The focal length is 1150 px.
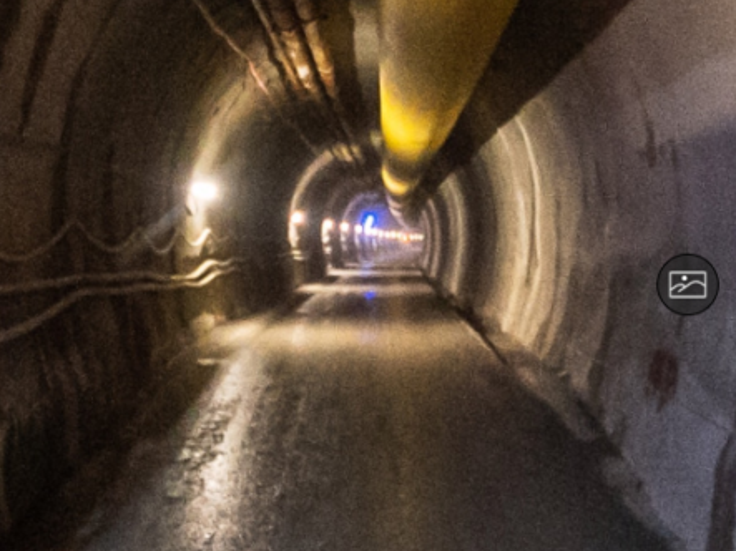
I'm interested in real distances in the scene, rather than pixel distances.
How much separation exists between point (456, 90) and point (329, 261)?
3404cm

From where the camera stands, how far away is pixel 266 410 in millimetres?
9518

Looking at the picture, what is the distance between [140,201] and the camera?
37.0ft

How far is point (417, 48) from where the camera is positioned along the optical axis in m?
7.37

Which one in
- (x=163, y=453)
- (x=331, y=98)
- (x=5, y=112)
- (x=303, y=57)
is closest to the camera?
(x=5, y=112)

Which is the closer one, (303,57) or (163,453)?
(163,453)

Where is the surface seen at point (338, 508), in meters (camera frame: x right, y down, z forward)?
(-0.20, 1.27, 6.45)

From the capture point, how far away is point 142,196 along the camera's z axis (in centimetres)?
1136

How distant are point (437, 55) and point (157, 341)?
5.43m

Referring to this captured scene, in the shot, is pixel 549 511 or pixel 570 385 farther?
pixel 570 385

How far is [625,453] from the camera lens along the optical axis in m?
7.71

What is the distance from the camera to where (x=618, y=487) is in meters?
7.16

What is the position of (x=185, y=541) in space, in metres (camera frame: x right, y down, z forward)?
(-0.93, 1.33, 5.75)

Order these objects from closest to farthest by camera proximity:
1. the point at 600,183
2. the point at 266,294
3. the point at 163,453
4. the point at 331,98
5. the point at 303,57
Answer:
the point at 163,453
the point at 600,183
the point at 303,57
the point at 331,98
the point at 266,294

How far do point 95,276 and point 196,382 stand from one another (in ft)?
7.44

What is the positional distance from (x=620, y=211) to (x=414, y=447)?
7.72 feet

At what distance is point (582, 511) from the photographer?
6.62 metres

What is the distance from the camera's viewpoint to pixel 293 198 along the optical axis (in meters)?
25.8

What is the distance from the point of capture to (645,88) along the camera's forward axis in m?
7.23

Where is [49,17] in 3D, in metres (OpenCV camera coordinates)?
(-1.92, -1.54, 6.61)

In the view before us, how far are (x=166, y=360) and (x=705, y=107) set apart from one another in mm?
7305

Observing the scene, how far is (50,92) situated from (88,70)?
764mm

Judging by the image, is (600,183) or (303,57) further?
(303,57)
